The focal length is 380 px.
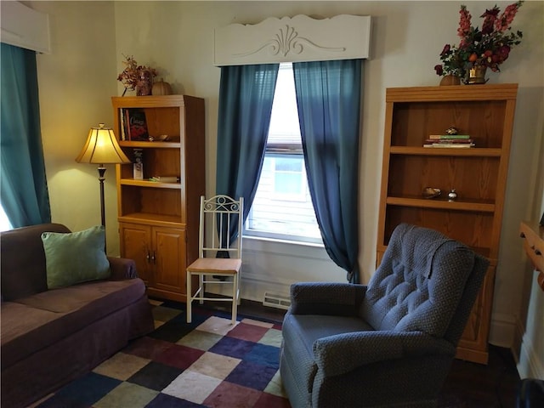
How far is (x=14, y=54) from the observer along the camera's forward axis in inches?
110

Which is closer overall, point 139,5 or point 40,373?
point 40,373

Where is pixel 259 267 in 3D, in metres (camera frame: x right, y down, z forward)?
(-0.11, 0.58, 3.51)

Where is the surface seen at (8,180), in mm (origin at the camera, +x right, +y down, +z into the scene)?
(-1908, -169, 2781)

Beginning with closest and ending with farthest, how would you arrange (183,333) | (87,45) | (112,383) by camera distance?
(112,383) → (183,333) → (87,45)

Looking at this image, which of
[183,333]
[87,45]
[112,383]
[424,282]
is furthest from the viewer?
[87,45]

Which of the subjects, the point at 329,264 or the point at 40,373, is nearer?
the point at 40,373

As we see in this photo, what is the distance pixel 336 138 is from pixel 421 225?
94cm

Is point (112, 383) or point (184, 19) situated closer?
point (112, 383)

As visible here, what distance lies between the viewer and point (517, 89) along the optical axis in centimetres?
237

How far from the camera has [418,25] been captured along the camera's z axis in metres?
2.77

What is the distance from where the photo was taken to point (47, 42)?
3.01 metres

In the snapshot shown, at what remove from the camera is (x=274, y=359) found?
2.59 meters

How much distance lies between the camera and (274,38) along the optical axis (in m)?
3.06

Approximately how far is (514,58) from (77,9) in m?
3.44

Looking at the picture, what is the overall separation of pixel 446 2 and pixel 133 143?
2.72 meters

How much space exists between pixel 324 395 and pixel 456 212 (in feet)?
5.86

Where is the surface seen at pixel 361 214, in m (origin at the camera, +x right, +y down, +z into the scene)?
(0.72, 0.09, 3.09)

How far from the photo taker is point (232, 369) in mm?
2467

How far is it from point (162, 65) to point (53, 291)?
2.20m

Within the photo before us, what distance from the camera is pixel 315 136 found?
10.0ft

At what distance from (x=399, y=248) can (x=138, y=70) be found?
270cm

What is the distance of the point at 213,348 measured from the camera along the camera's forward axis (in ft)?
8.86
